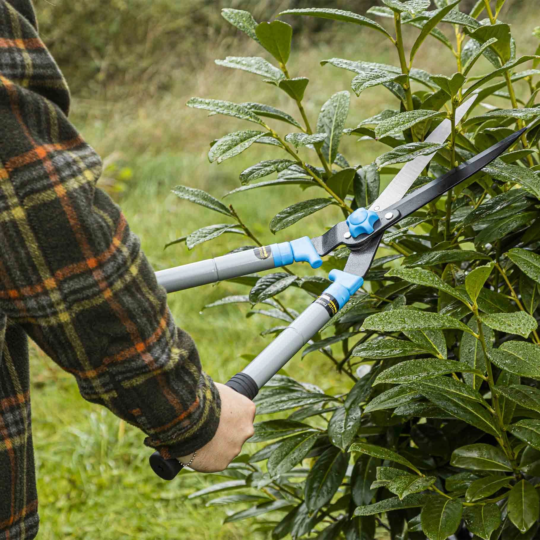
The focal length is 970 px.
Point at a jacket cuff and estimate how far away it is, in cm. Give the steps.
Position in the image: (193, 423)
Opposite edges: (166, 459), (217, 390)
Size in pixels = √((217 − 166)² + (459 − 390)²) = 86 px
Actual size ≈ 11.3 cm
Depth = focal length × actual size ÷ size in pixels = 970 × 11.3 ÷ 86 = 127.5 cm
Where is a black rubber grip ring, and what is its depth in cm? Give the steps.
Position in the image: (243, 385)
Opposite edges: (230, 378), (258, 392)
Size in pixels = √((258 − 230)² + (392 − 378)²) = 31 px
Actual size ≈ 4.3 cm
Depth = focal length × actual size ÷ size in pixels = 970 × 4.3 ÷ 31 = 134.5 cm
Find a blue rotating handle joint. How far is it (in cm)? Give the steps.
Position in the image: (361, 222)
Opposite edges: (349, 230), (376, 212)
Size in pixels = √((376 − 349)² + (230 − 212)²) = 32 px
Actual size ≈ 5.0 cm
Depth = focal length × actual size ÷ size in pixels = 970 × 5.0 ÷ 32 = 151.6 cm
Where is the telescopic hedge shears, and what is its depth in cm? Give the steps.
Position in the image: (319, 247)
Opposite edges: (149, 460), (525, 128)
Size in pixels = √((525 − 149)² + (460 − 128)²) = 502 px
Actual size ≈ 74.8 cm
Depth = focal length × actual size ÷ size in pixels = 970 × 74.8 ÷ 502 = 144.5 cm
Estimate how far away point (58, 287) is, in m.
1.18
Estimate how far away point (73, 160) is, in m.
1.20
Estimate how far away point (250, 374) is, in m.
1.34
